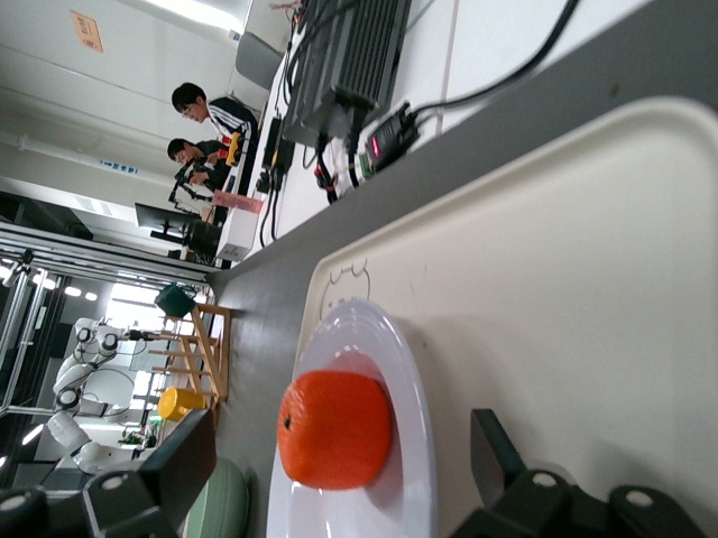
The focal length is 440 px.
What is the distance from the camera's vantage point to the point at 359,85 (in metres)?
0.418

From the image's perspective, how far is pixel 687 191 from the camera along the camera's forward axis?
13.9 centimetres

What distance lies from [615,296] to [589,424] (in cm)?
4.6

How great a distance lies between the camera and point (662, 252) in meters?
0.142

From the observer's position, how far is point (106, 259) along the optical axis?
1.281 meters

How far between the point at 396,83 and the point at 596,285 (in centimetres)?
33.4

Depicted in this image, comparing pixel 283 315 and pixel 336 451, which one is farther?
pixel 283 315

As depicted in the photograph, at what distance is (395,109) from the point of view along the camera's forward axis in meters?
0.418

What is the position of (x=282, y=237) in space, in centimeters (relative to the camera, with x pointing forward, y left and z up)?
(72.7, 13.5, 5.6)

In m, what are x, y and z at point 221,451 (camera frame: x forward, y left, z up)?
(0.775, 0.254, -0.325)

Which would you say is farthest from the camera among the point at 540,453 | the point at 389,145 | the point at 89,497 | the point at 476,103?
the point at 389,145

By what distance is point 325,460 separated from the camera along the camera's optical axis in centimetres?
23.5

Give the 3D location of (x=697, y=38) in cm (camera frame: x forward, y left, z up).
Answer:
(15.1, -11.7, 8.1)

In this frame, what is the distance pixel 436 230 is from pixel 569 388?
134 mm

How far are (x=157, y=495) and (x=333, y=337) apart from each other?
0.199 meters

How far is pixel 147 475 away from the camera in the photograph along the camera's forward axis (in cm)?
11.5

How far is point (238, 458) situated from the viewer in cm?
64.0

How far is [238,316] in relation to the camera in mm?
943

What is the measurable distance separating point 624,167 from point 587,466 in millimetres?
109

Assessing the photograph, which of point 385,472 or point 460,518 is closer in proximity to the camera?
point 460,518

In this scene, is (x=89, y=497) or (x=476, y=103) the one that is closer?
(x=89, y=497)

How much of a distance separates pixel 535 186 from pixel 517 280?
0.147 feet

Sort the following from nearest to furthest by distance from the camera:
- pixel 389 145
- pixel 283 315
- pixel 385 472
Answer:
1. pixel 385 472
2. pixel 389 145
3. pixel 283 315
